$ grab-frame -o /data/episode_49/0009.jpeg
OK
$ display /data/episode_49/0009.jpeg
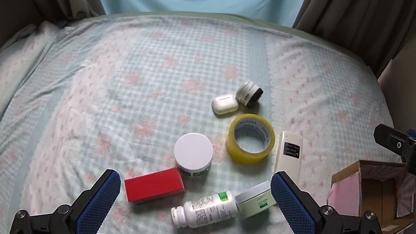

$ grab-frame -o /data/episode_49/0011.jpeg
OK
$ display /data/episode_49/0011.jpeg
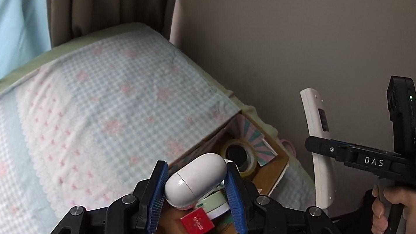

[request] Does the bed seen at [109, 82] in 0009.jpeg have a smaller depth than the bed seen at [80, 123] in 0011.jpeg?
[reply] Nope.
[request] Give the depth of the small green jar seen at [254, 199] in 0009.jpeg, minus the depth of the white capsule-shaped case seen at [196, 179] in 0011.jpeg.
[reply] 6.0 inches.
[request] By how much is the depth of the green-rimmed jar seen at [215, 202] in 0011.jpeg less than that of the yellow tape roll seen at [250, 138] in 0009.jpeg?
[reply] 2.4 inches.
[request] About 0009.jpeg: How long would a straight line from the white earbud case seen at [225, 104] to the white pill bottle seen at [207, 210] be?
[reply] 9.1 inches.
